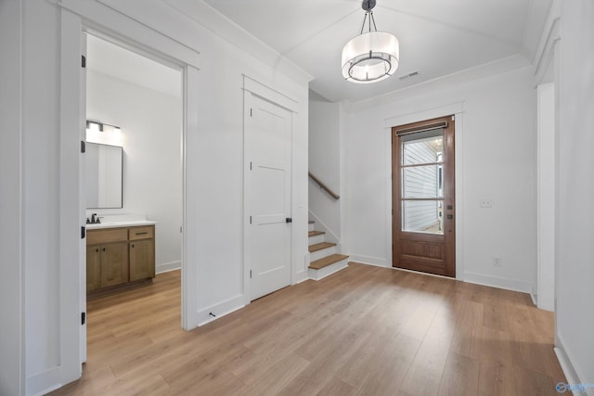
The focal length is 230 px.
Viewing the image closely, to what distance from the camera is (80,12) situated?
155 centimetres

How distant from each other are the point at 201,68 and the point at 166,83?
1.85m

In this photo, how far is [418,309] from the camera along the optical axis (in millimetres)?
2529

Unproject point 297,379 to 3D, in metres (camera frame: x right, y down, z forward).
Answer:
(0.00, 1.21, 1.54)

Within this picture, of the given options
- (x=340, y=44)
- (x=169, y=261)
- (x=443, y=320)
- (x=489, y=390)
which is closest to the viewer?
(x=489, y=390)

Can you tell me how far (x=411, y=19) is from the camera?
2.33 meters

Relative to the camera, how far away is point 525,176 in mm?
2986

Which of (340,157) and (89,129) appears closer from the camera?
(89,129)

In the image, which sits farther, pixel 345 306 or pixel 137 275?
pixel 137 275

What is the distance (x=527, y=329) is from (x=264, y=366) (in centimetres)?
238

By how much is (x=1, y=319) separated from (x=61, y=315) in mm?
253

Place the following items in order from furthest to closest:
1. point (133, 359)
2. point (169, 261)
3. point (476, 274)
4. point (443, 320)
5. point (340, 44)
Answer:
point (169, 261) → point (476, 274) → point (340, 44) → point (443, 320) → point (133, 359)

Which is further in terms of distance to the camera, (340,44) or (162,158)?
(162,158)

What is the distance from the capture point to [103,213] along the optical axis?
11.0ft

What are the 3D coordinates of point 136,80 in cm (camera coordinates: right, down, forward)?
(-243, -179, 353)

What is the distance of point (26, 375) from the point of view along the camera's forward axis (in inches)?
54.0

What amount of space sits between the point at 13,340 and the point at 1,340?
5cm

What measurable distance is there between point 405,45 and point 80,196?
3510mm

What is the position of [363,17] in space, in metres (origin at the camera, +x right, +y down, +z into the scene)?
(0.66, -1.79, 2.29)

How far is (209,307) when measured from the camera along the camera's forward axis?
227cm

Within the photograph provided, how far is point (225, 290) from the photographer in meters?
2.43

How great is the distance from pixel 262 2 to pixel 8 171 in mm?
2270

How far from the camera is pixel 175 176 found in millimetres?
4082
